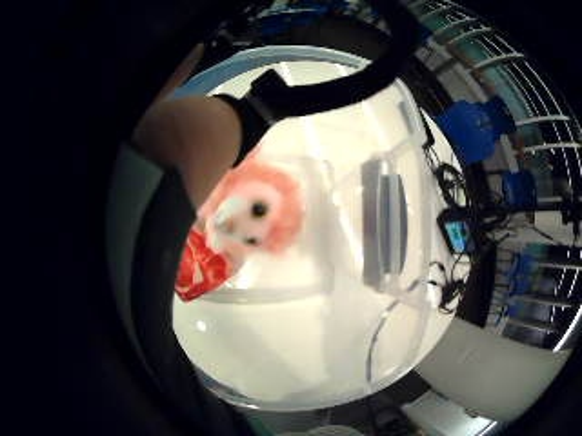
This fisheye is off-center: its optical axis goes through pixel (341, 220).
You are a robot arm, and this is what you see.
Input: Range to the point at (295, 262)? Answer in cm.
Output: 21.5 centimeters
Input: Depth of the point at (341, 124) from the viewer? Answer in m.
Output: 0.222 meters
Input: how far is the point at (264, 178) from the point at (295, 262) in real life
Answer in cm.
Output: 13.3 centimeters
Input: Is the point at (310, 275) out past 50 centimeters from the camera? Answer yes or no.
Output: No
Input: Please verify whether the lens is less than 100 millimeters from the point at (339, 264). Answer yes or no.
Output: No
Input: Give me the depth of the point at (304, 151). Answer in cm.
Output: 21.3 centimeters
